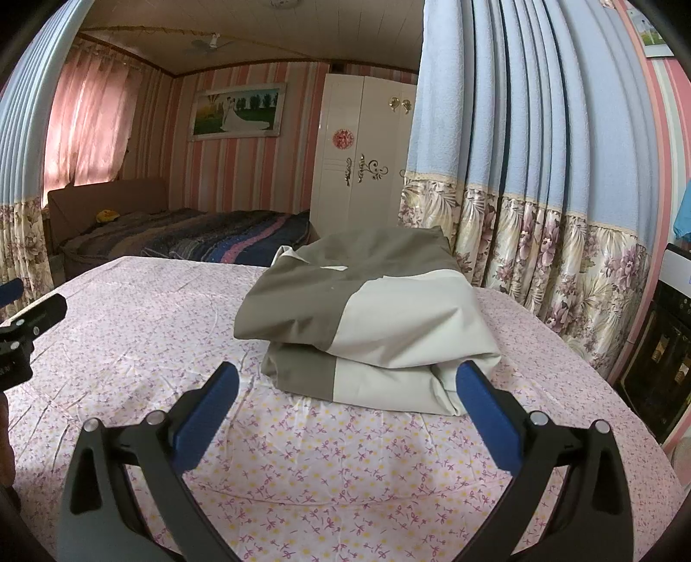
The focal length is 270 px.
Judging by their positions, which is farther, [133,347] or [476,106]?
[476,106]

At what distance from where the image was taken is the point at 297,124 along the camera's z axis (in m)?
2.780

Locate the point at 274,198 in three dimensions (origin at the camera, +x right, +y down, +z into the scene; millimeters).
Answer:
(-898, -1060, 3116)

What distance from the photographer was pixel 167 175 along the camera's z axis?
2898 mm

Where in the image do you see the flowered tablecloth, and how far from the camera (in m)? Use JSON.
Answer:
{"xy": [303, 454], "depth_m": 0.167}

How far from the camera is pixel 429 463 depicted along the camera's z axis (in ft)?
0.536

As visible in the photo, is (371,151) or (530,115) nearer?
(530,115)

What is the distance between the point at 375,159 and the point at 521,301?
2.236 m

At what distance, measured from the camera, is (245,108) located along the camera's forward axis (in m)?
2.662

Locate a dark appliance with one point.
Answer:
(660, 359)

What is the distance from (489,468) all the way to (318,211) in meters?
2.640

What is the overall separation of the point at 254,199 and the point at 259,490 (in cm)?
339.5

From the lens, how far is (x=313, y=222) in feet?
8.677

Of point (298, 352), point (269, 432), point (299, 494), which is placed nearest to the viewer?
point (299, 494)

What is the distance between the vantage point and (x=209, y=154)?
9.383 ft

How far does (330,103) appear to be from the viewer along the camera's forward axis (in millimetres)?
2232

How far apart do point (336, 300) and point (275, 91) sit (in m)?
3.507

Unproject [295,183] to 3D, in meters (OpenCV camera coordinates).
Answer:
(-0.628, -1.230, 3.050)

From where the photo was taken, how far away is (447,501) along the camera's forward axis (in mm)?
129
